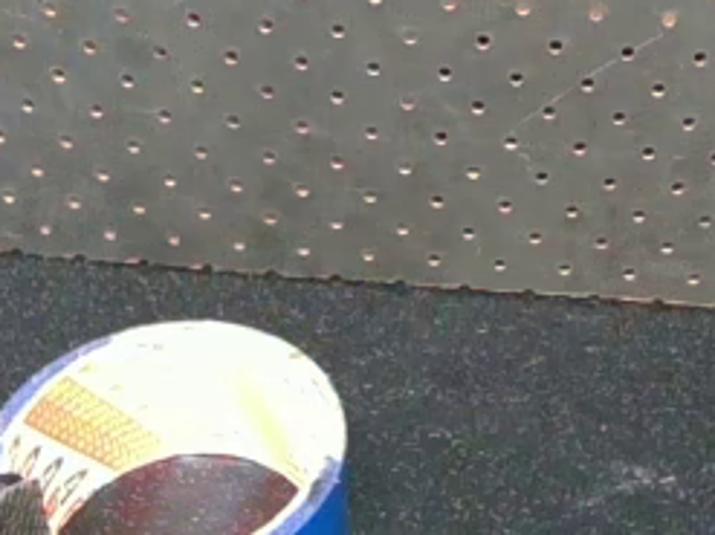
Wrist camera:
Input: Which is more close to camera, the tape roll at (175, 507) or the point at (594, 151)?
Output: the tape roll at (175, 507)
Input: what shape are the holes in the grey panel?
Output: the holes in the panel are round.
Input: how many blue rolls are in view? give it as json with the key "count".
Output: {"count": 1}
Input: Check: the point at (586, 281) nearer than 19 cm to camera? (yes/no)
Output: no
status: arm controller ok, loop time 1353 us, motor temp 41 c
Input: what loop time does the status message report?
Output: the reported loop time is 1353 us.
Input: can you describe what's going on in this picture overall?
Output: a blue roll with a pale, printed inner core sits on a dark speckled surface. behind it is a grey panel covered in rows of small holes, with a thin scratch on its right side.
